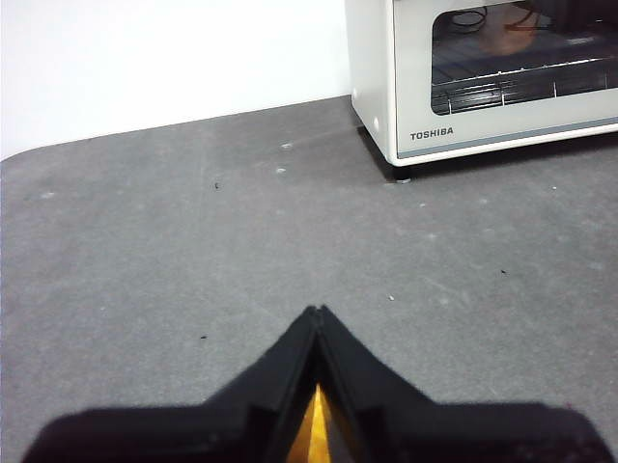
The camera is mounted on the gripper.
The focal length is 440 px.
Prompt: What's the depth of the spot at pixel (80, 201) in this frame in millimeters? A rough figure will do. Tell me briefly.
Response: The depth of the spot at pixel (80, 201) is 518 mm.

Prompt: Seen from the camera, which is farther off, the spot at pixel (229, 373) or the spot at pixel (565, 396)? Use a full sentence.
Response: Between the spot at pixel (229, 373) and the spot at pixel (565, 396), the more distant from the lens is the spot at pixel (229, 373).

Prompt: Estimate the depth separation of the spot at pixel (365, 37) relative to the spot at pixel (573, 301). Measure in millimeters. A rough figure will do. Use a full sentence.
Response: The difference in camera distance, the spot at pixel (365, 37) minus the spot at pixel (573, 301), is 153 mm.

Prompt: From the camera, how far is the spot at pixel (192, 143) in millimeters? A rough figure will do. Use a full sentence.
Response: From where the picture was taken, the spot at pixel (192, 143) is about 643 mm away.

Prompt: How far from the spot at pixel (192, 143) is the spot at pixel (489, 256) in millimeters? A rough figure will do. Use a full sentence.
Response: The direct distance between the spot at pixel (489, 256) and the spot at pixel (192, 143) works out to 464 mm.

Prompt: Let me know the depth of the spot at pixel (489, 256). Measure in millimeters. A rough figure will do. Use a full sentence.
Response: The spot at pixel (489, 256) has a depth from the camera of 333 mm.

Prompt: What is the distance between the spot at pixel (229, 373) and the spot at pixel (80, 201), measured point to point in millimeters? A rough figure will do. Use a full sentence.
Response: distance from the spot at pixel (229, 373) to the spot at pixel (80, 201) is roughly 357 mm

